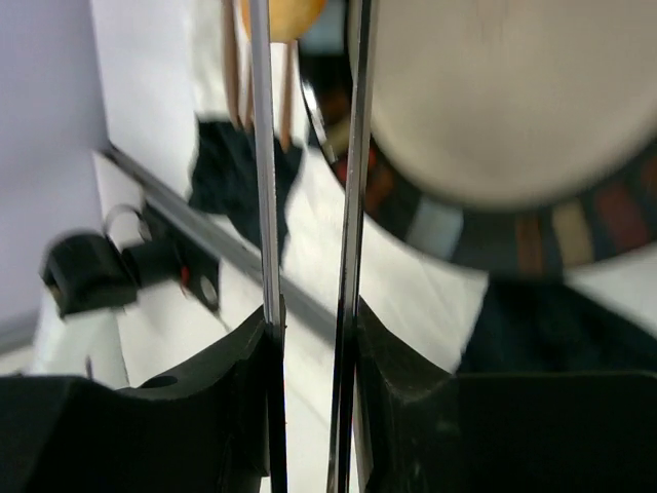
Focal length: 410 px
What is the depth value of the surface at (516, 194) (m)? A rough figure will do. About 0.18 m
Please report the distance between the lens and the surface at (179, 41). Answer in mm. About 381 mm
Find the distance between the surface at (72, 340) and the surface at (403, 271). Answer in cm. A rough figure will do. About 42 cm
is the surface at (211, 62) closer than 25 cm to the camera No
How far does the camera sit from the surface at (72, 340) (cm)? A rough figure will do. About 47 cm
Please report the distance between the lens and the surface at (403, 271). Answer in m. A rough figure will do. About 0.25 m
